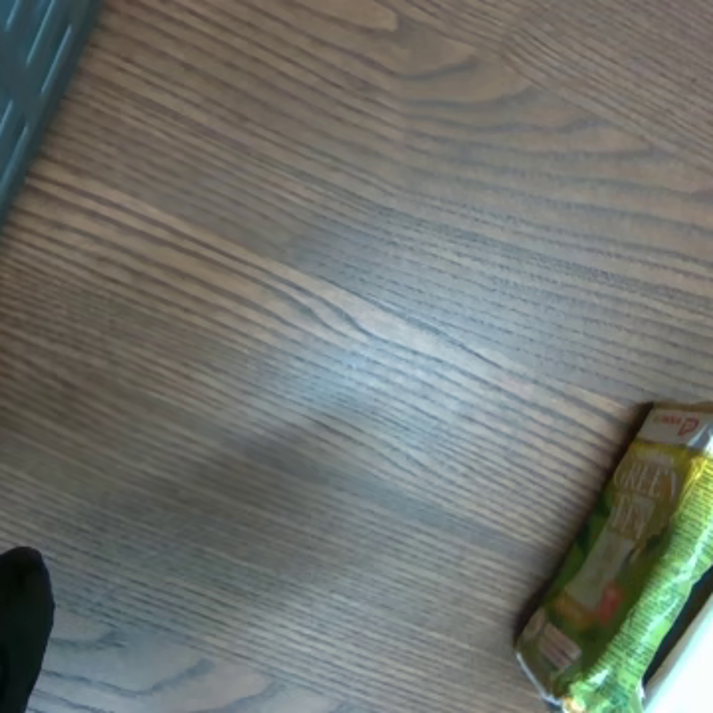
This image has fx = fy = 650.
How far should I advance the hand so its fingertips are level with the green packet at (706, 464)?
130 mm
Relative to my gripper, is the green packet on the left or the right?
right
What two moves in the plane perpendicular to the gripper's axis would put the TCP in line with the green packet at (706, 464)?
125 mm right / 71 mm down
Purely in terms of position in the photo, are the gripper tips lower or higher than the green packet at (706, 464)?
lower
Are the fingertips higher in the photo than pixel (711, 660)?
yes
